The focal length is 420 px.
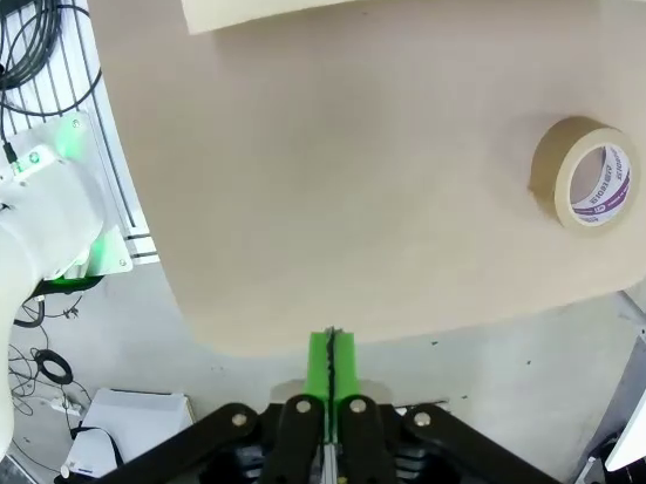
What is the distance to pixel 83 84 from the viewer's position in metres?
0.451

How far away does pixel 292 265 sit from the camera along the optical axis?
0.410 m

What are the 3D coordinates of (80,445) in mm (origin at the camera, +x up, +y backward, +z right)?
(-898, -1462, -1054)

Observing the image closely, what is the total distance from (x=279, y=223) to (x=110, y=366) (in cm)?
171.3

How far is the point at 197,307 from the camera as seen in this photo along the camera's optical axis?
0.431m

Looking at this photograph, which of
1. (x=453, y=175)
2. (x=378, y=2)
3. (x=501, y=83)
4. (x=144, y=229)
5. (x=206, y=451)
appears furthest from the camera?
(x=144, y=229)

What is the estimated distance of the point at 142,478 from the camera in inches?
2.91

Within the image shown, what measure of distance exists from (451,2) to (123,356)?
183.6 cm

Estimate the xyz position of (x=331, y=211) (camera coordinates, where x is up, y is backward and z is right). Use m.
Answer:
(0.028, -0.385, 0.008)

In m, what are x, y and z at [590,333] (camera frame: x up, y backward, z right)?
(-0.427, -1.657, 1.258)

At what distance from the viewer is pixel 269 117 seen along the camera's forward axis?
1.126ft

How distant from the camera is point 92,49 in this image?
1.415ft

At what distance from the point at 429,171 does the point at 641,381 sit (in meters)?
2.518

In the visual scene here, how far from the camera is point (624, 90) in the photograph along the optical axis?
0.330 m

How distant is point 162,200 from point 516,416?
214.5 cm

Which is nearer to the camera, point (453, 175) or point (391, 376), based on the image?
point (453, 175)

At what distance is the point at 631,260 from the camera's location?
42.4 cm

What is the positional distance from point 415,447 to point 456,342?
1.676 meters

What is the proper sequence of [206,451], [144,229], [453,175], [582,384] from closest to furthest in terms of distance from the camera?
[206,451] → [453,175] → [144,229] → [582,384]

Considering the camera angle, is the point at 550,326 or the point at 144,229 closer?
the point at 144,229

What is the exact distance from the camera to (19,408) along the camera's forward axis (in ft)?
6.283

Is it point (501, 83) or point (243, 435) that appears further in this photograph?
point (501, 83)

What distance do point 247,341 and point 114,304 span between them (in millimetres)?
1348
